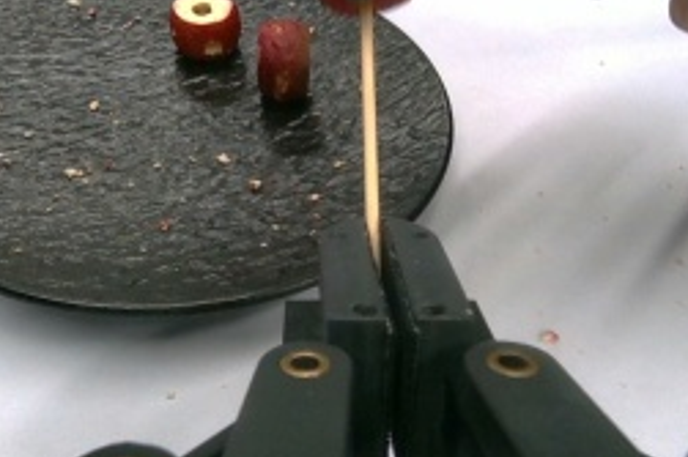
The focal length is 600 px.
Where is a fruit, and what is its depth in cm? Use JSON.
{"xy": [204, 9], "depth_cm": 25.5}
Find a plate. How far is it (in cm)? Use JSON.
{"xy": [89, 168], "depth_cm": 20.8}
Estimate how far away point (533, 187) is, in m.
0.240
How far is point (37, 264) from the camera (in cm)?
16.8
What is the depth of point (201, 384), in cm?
17.0
